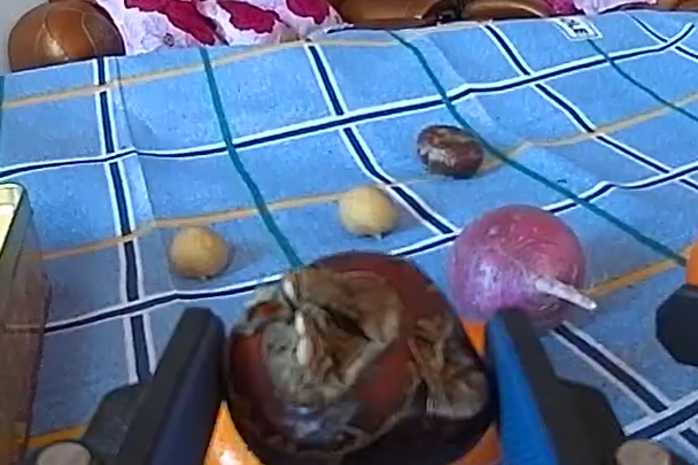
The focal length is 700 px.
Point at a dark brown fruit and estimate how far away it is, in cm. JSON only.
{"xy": [357, 374], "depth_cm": 10.2}
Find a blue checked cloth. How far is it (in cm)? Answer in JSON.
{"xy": [661, 99], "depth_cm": 49.5}
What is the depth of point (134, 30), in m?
2.489
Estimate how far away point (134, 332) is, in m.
0.276
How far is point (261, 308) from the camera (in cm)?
10.9
